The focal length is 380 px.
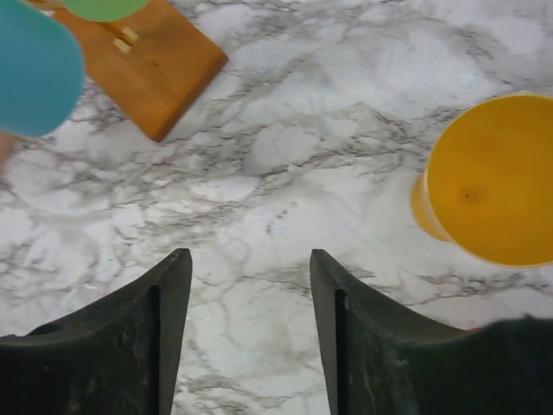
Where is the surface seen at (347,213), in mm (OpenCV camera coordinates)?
(68, 5, 363)

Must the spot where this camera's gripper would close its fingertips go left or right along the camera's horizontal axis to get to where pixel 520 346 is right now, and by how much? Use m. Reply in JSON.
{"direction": "right", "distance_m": 0.031}

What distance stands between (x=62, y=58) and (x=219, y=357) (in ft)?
1.010

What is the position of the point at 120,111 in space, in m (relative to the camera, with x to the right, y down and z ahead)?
(-0.183, -0.112, 0.431)

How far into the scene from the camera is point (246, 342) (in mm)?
382

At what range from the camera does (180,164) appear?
40.9cm

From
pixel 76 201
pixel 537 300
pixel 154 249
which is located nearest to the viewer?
pixel 537 300

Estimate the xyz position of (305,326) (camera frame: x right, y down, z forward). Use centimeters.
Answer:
(2.8, 11.7, 36.8)

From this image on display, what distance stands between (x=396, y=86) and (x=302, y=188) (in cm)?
13.1

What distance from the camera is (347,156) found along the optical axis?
1.197 feet

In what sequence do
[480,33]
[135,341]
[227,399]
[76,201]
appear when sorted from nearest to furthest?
[135,341]
[480,33]
[227,399]
[76,201]

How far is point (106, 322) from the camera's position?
7.8 centimetres

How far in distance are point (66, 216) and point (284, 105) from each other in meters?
0.294

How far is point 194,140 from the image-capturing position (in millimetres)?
406

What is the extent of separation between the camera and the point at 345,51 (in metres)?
0.370

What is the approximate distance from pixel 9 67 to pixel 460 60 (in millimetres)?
348

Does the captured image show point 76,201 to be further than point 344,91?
Yes

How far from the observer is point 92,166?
43.8 cm

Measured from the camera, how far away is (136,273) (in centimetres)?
41.7

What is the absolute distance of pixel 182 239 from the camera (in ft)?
1.328

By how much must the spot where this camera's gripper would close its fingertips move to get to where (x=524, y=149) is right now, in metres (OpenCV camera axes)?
(0.141, -0.051, 0.051)

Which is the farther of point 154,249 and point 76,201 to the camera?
point 76,201

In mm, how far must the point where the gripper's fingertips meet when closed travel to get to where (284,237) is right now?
229

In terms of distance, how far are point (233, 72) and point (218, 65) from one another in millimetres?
18

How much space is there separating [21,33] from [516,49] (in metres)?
0.375

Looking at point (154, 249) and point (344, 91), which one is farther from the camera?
point (154, 249)

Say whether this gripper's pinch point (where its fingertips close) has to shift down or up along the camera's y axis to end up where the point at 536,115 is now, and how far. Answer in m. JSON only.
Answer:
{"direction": "up", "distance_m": 0.064}
